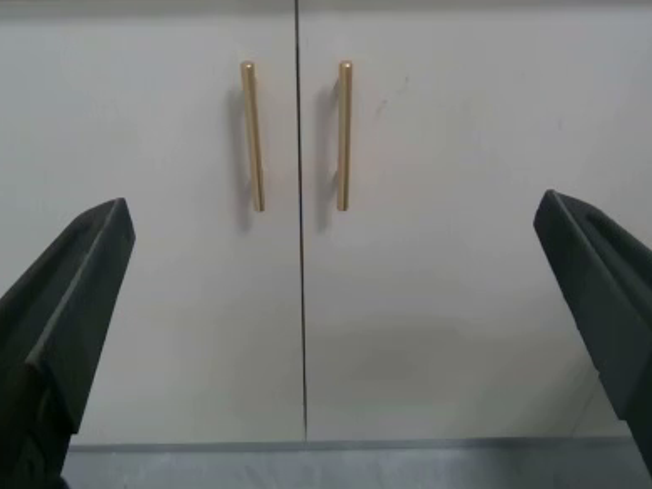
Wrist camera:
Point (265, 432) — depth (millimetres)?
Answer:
730 mm.
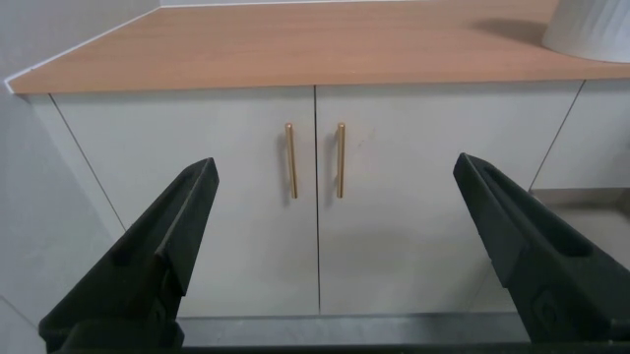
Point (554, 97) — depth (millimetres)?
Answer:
440 mm.
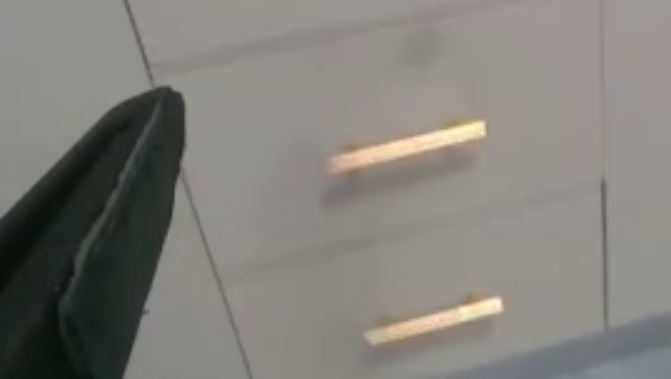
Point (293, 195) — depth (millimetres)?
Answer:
731 mm.
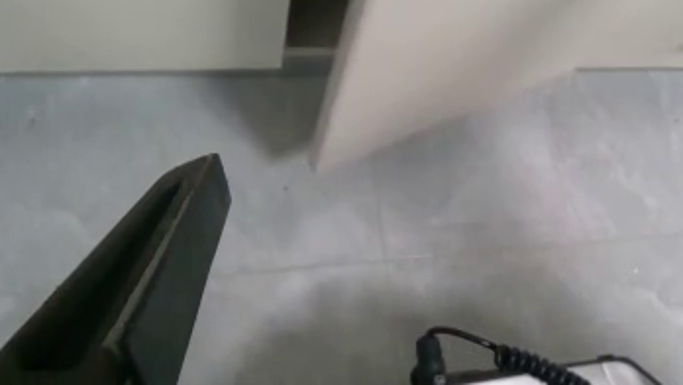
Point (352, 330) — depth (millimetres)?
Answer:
787 mm.
